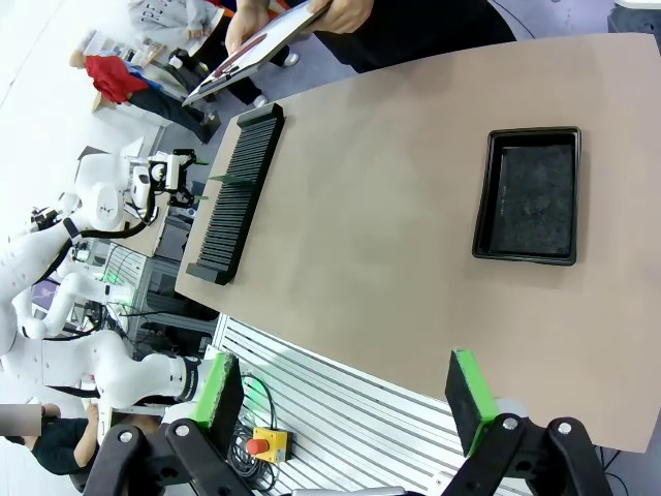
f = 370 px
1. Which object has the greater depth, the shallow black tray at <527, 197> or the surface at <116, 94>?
surface at <116, 94>
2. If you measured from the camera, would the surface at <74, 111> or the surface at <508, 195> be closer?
surface at <508, 195>
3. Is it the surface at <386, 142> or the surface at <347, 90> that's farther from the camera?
surface at <347, 90>
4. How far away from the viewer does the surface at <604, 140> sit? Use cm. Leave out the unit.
38.5
